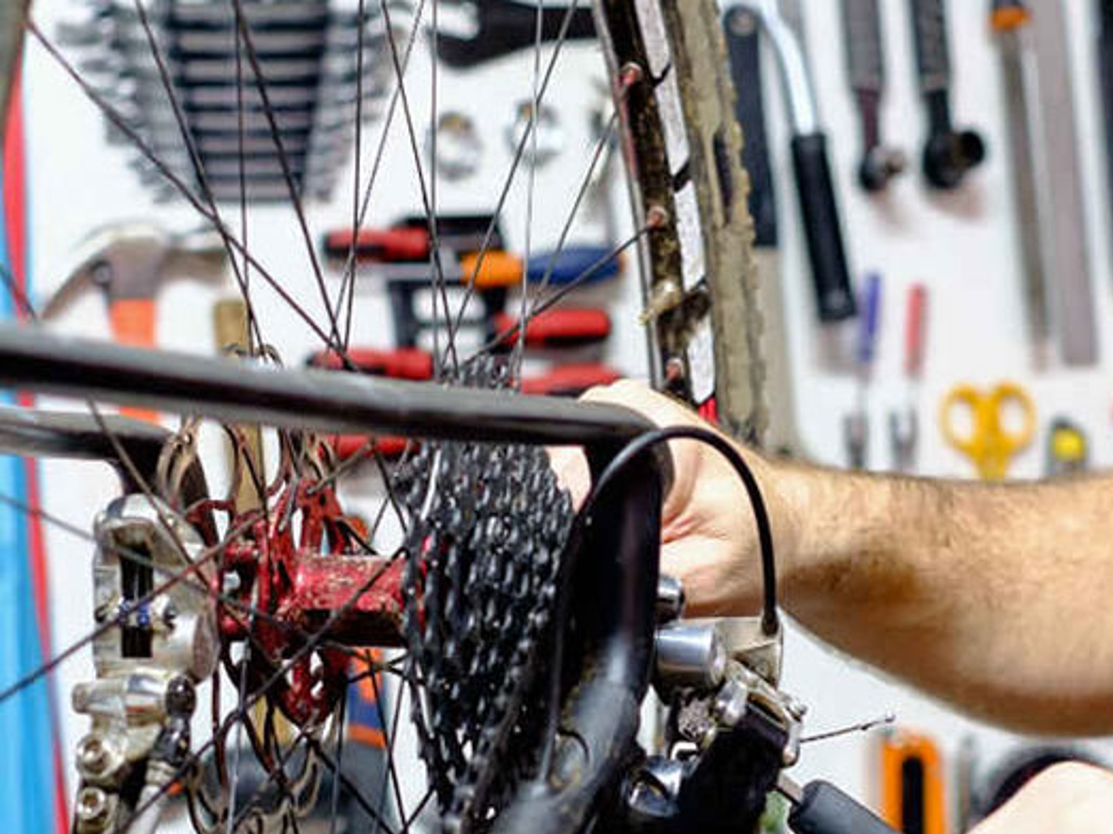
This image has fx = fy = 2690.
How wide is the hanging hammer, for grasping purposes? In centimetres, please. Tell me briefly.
Looks like 11.8 cm.
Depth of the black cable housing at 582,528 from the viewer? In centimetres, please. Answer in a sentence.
That's 93.9 cm.
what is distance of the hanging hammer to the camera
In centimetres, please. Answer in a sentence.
It's roughly 159.8 cm from the lens.
